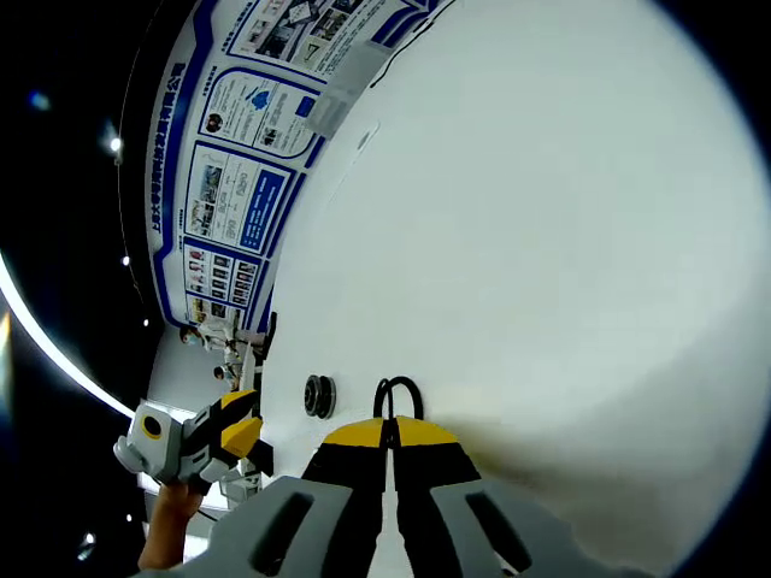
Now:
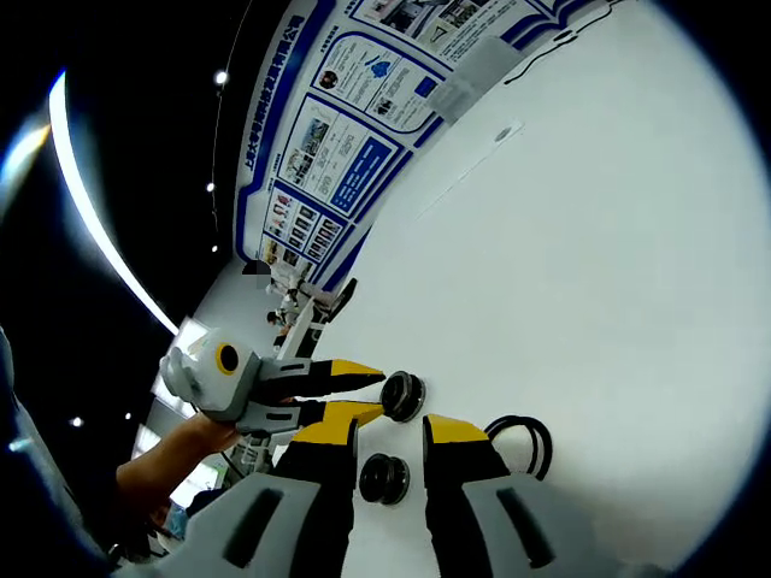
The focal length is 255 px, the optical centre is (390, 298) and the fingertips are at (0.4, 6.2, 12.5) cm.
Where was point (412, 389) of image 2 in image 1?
[322, 387]
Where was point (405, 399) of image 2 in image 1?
[318, 396]
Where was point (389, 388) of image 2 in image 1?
[307, 391]
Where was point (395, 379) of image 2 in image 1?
[309, 383]
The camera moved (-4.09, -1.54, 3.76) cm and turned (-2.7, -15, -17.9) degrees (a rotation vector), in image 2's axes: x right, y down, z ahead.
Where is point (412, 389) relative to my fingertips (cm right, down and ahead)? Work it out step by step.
Same point in image 1: (322, 387)
Lens distortion: too large to triangulate
Depth by eye ~ 19.0 cm
Right of the camera ~ 1.7 cm
Down from the camera ~ 7.1 cm
Offset = (right, down, depth) - fingertips = (1.7, 7.1, 19.0) - (0.4, 6.2, 12.5) = (1.3, 0.9, 6.5) cm
Between the fingers? no
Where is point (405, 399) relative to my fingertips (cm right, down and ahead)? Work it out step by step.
Same point in image 1: (318, 396)
Lens distortion: too large to triangulate
Depth by eye ~ 18.6 cm
Right of the camera ~ 1.2 cm
Down from the camera ~ 7.8 cm
Offset = (right, down, depth) - fingertips = (1.2, 7.8, 18.6) - (0.4, 6.2, 12.5) = (0.8, 1.6, 6.1) cm
Between the fingers? no
